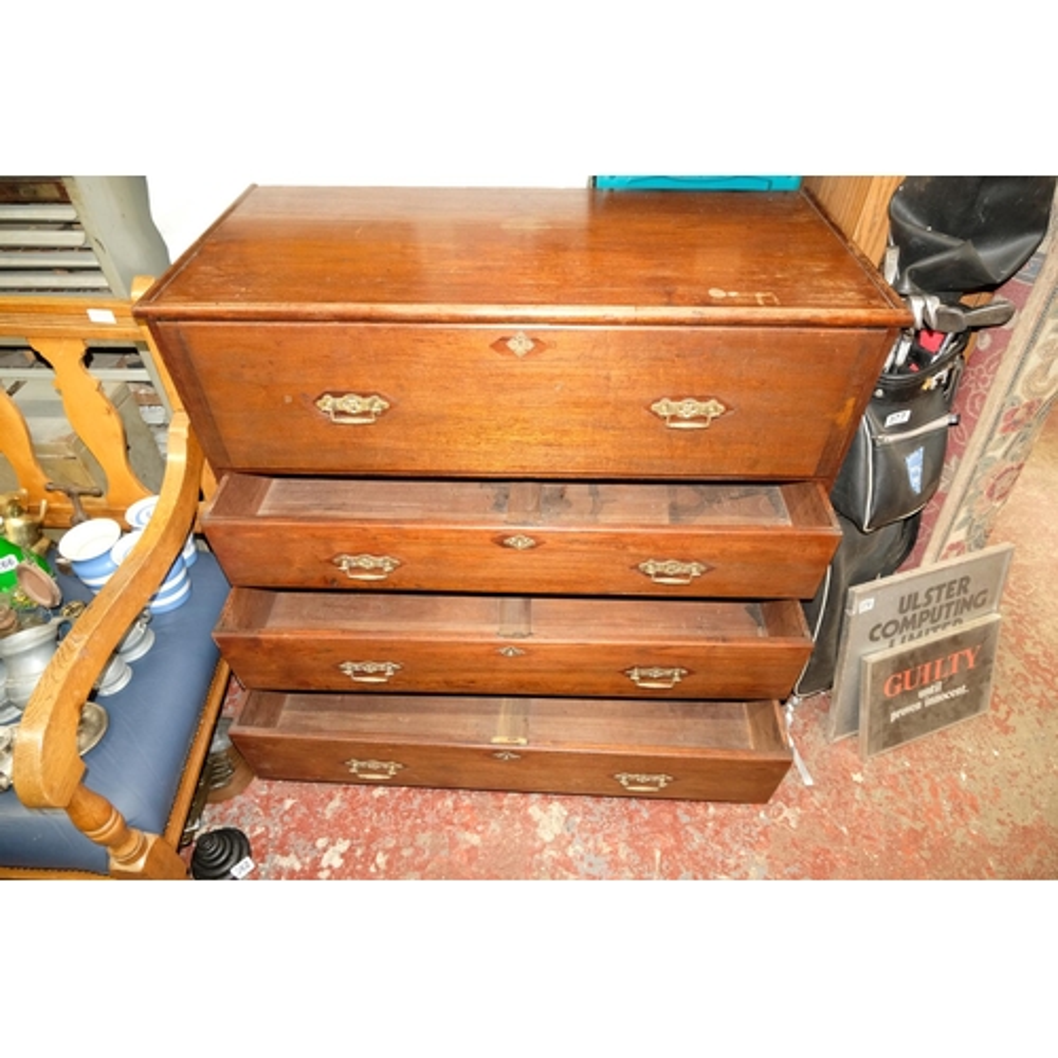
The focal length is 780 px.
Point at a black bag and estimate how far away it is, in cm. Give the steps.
Position in the image: (902, 441)
Opposite edges: (860, 530), (951, 335)
Size in pixels = sqrt((951 - 860)^2 + (530 - 335)^2) = 215 px
Actual size: about 36.4 cm
Distance from the camera = focal length * actual size / size in pixels = 780 * 36.4 / 215 = 132.1 cm
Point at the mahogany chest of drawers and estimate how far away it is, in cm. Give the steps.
Position in the image: (523, 475)
Opposite edges: (212, 462), (828, 487)
Size in pixels = sqrt((828 - 212)^2 + (487 - 462)^2) = 617 px
Actual size: about 92.7 cm
Distance from the camera = focal length * actual size / size in pixels = 780 * 92.7 / 617 = 117.2 cm
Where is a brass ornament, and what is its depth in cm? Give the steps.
Position in the image: (688, 413)
Opposite edges: (652, 411), (728, 409)
Size in pixels = sqrt((728 - 652)^2 + (411 - 409)^2) = 76 px
Actual size: about 10.3 cm
Distance from the camera = focal length * actual size / size in pixels = 780 * 10.3 / 76 = 105.7 cm
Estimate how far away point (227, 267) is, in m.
1.085
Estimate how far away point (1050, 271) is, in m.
1.296
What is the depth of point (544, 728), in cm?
147.7
